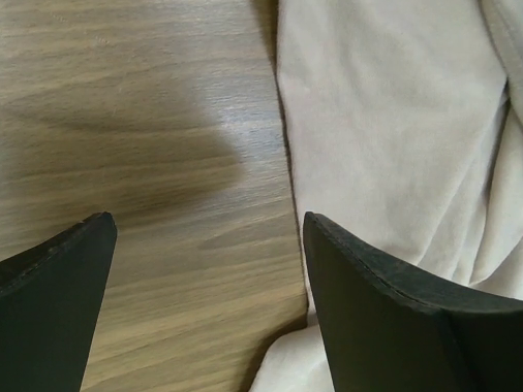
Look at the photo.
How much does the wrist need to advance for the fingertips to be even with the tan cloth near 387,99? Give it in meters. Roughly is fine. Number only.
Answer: 0.06
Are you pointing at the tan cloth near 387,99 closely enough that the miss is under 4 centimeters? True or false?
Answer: false
